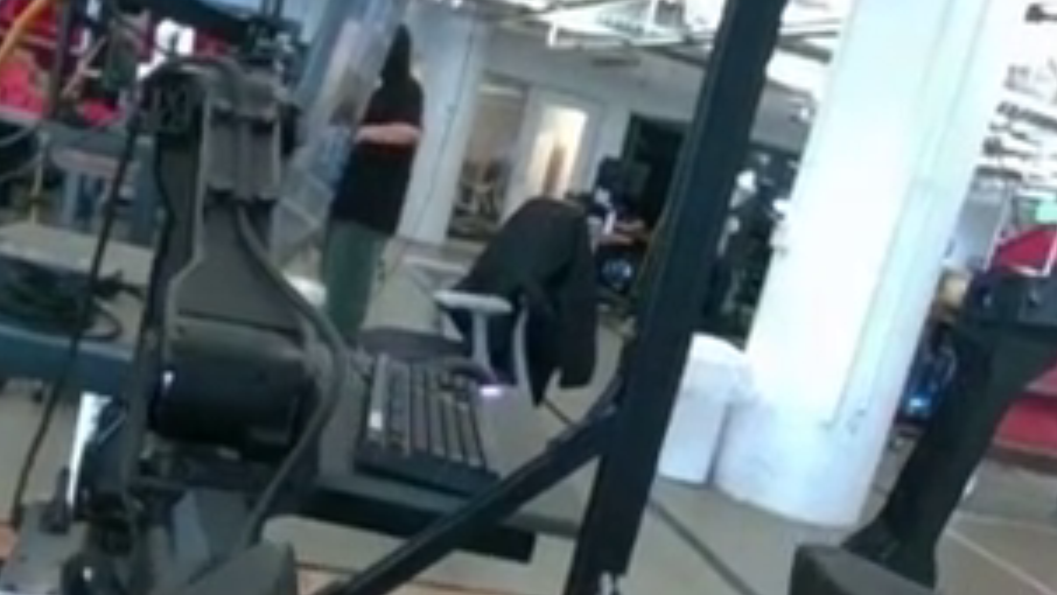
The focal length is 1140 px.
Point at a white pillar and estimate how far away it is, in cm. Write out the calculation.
Position in the image: (911, 89)
Endpoints: (796, 190), (946, 237)
Size in the image = sqrt((946 - 796)^2 + (237 - 190)^2) = 157 px
Actual size: about 56.7 cm
Distance = focal length * actual size / size in the image = 1140 * 56.7 / 157 = 411.7 cm
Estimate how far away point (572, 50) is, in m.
5.305
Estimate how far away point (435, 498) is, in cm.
112.9
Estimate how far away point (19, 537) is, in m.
0.929
